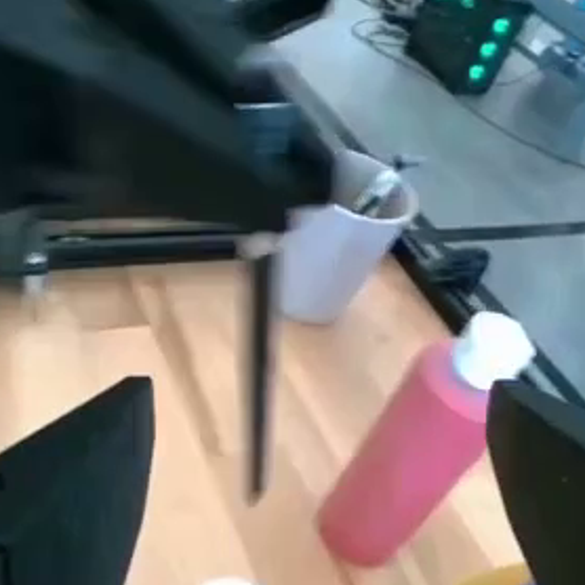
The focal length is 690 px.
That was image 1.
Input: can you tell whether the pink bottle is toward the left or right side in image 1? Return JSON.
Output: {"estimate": "right"}
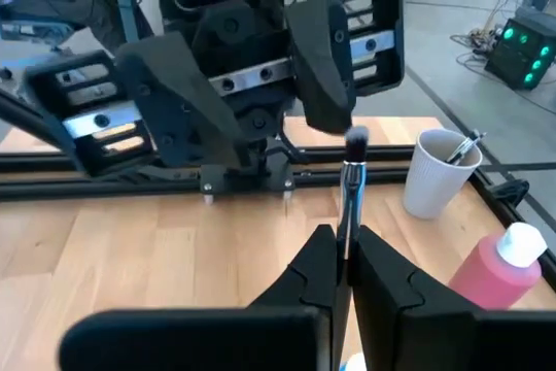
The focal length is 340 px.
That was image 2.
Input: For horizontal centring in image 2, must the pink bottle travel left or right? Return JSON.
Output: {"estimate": "left"}
